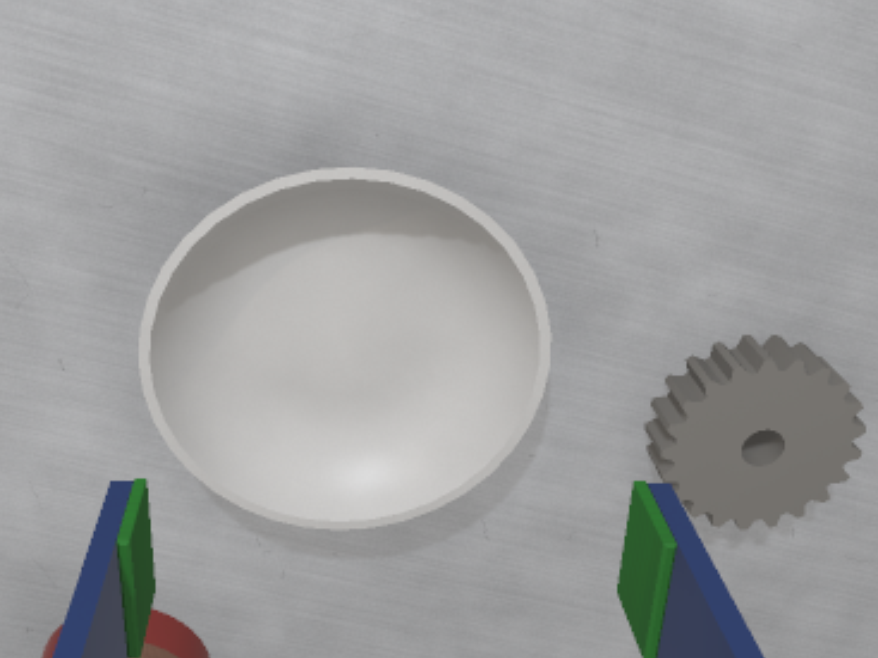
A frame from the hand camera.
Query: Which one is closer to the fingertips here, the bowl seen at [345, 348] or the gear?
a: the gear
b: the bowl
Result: b
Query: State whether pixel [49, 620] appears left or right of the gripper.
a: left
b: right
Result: a
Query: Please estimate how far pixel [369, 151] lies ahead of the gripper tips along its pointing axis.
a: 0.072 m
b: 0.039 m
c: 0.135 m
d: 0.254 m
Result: c
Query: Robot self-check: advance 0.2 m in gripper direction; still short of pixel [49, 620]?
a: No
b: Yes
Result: a
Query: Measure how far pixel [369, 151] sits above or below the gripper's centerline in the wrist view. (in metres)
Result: up: 0.019 m
